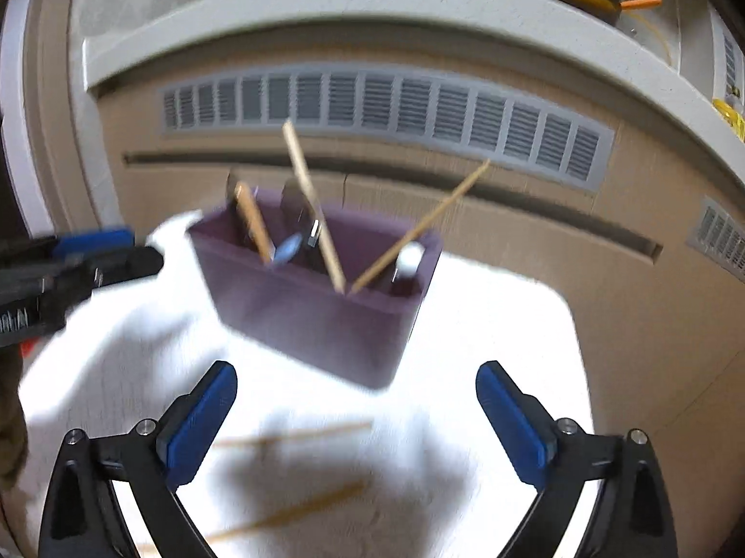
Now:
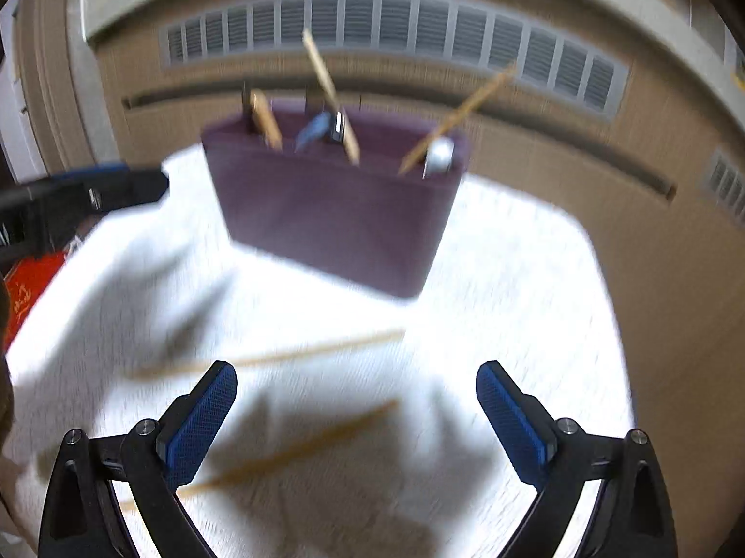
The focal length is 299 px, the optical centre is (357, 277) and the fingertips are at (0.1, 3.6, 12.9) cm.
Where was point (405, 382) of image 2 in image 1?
[378, 457]
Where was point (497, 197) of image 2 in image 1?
[475, 275]
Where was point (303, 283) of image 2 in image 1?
[284, 370]
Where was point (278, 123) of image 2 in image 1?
[262, 213]
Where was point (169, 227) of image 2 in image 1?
[163, 299]
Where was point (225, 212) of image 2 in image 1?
[213, 295]
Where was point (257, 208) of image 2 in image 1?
[242, 298]
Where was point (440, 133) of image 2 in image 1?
[411, 238]
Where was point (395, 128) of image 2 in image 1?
[370, 230]
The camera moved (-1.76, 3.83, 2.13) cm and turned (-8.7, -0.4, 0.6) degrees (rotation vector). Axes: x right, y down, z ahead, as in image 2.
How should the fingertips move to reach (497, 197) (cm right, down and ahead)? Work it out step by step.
Match in image 1: (475, 275)
Lens distortion: too large to triangulate
Depth ≈ 30.4 cm
Right of the camera ≈ 15.9 cm
Down from the camera ≈ -9.1 cm
From the fingertips = (right, down, depth) − fingertips = (15.9, -9.1, 30.4) − (0.1, 3.6, 12.9) = (15.8, -12.7, 17.5) cm
Would closing now pinch that exact spot? no
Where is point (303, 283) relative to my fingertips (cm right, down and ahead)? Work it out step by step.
Match in image 1: (284, 370)
Lens distortion: too large to triangulate
Depth ≈ 22.3 cm
Right of the camera = (x − centre x) × depth ÷ focal length = (303 − 357) × 22.3 ÷ 299 = -4.0 cm
Down from the camera = (y − centre y) × depth ÷ focal length = (283 − 277) × 22.3 ÷ 299 = 0.4 cm
From the fingertips = (right, down, depth) − fingertips = (-4.0, 0.4, 22.3) − (0.1, 3.6, 12.9) = (-4.1, -3.2, 9.4) cm
Would closing now pinch that exact spot? no
